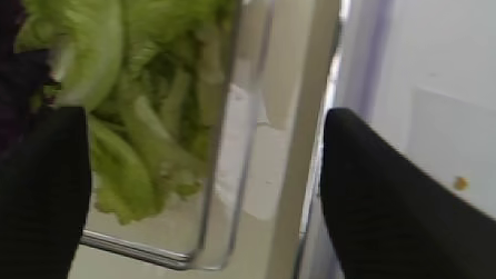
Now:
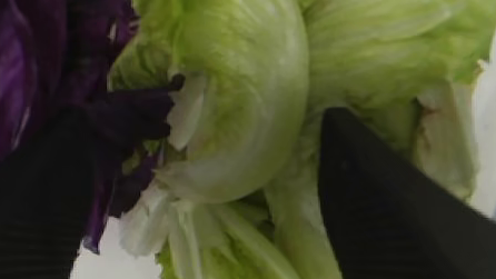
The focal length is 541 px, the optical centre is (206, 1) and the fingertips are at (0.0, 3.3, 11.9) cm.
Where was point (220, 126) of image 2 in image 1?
[80, 63]
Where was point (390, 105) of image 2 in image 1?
[176, 40]
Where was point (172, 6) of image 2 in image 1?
out of view
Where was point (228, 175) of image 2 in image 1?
[88, 92]
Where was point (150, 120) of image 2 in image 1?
[41, 67]
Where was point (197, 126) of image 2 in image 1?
[67, 65]
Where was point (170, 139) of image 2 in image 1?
[51, 74]
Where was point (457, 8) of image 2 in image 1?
out of view
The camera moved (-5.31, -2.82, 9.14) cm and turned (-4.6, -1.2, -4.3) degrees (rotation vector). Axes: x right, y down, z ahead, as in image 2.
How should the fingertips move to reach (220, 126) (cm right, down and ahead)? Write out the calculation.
Same point in image 1: (80, 63)
Lens distortion: small
With the camera's turn undone = (80, 63) rotated by (4.6, 1.2, 4.3) degrees = (90, 10)
Disparity in x = 90 - 220 = -130 px
Pixels from centre = 90 - 206 = -116 px
Depth = (focal length * move right - pixels from centre * move ahead) / disparity = (541 * (-5.31) - (-116) * 9.14) / (-130) = (-2872.71 - (-1060.24)) / (-130) = -1812.47 / (-130) = 13.9 cm
Right of the camera = (x - centre x) * depth / focal length = (220 - 206) * 13.9 / 541 = 0.4 cm
Down from the camera = (y - centre y) * depth / focal length = (126 - 1) * 13.9 / 541 = 3.2 cm
Offset = (right, down, depth) - fingertips = (0.4, 3.2, 13.9) - (0.0, 3.3, 11.9) = (0.4, -0.1, 2.0) cm
Is that point where the fingertips would close? no
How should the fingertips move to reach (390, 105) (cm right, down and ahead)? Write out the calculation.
Same point in image 1: (176, 40)
Lens distortion: small
With the camera's turn undone = (176, 40) rotated by (4.6, 1.2, 4.3) degrees = (186, -5)
Disparity in x = 186 - 390 = -204 px
Pixels from centre = 186 - 206 = -20 px
Depth = (focal length * move right - pixels from centre * move ahead) / disparity = (541 * (-5.31) - (-20) * 9.14) / (-204) = (-2872.71 - (-182.8)) / (-204) = -2689.91 / (-204) = 13.2 cm
Right of the camera = (x - centre x) * depth / focal length = (390 - 206) * 13.2 / 541 = 4.5 cm
Down from the camera = (y - centre y) * depth / focal length = (105 - 1) * 13.2 / 541 = 2.5 cm
Offset = (right, down, depth) - fingertips = (4.5, 2.5, 13.2) - (0.0, 3.3, 11.9) = (4.5, -0.8, 1.3) cm
Is that point where the fingertips would close? maybe
